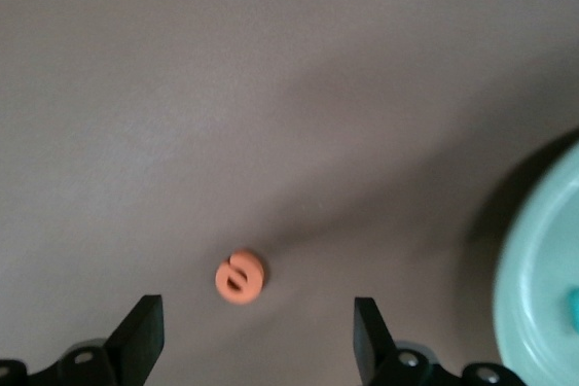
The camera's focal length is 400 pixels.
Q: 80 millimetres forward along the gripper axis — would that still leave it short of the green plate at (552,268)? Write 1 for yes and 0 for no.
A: 0
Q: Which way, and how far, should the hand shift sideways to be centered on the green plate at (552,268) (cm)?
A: Approximately 14.7 centimetres right.
